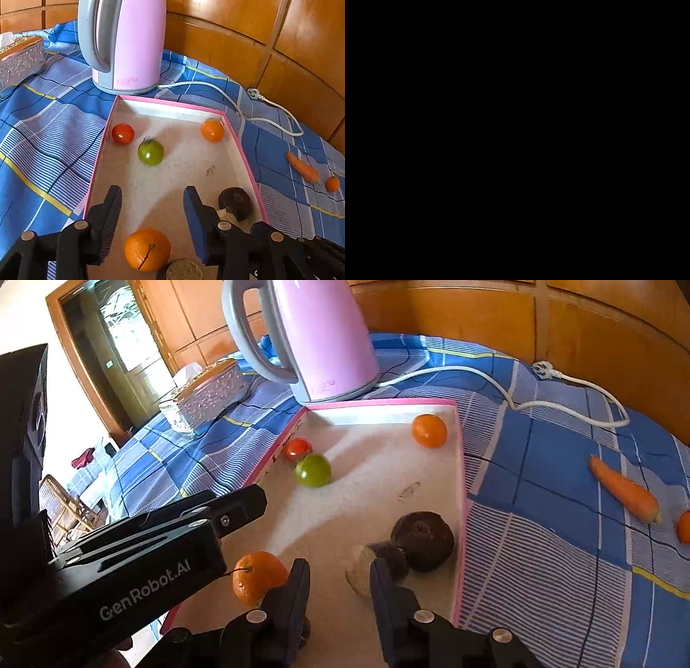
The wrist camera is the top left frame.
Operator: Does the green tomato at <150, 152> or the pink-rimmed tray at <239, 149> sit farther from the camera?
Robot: the pink-rimmed tray
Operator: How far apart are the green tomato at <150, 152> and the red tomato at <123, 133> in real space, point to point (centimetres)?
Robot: 5.1 cm
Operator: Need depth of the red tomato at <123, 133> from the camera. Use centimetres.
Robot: 23.1 cm
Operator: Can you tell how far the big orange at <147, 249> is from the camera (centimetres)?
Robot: 12.5 cm
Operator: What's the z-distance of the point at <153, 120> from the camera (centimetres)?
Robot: 29.6 cm
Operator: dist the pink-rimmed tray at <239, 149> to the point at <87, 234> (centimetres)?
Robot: 23.6 cm
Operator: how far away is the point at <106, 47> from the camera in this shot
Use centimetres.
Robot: 26.1 cm
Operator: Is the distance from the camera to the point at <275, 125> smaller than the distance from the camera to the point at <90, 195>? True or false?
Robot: false
